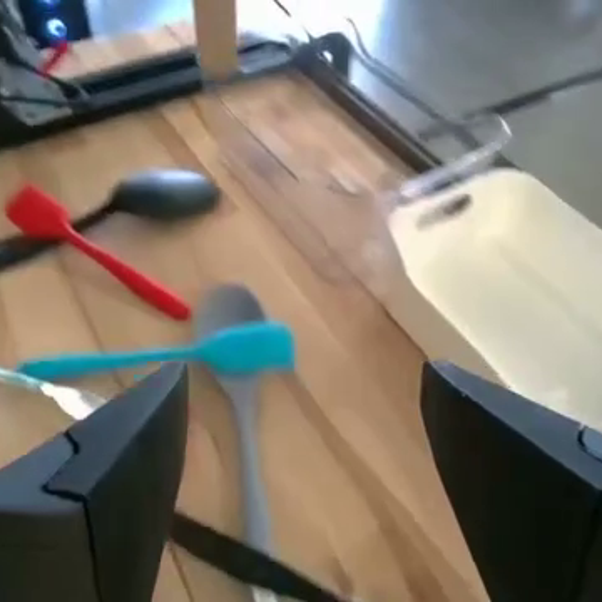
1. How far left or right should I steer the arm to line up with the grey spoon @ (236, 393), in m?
Around 0.030 m left.
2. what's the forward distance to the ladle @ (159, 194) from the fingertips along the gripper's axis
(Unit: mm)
Around 393 mm forward.
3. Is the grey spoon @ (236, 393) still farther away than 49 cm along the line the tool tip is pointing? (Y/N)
N
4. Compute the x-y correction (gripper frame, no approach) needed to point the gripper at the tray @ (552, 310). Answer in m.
In the end effector's frame, pointing the fingers straight at the tray @ (552, 310) calls for a shift of 0.220 m right and 0.107 m down.
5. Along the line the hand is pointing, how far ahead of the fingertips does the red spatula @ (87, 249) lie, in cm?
35.4 cm ahead.
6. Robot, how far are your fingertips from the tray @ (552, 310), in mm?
393 mm, roughly.
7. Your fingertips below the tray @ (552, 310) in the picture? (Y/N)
Y.
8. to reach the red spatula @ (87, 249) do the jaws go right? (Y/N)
N
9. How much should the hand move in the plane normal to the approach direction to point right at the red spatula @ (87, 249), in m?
Move the gripper 0.162 m left and 0.071 m down.
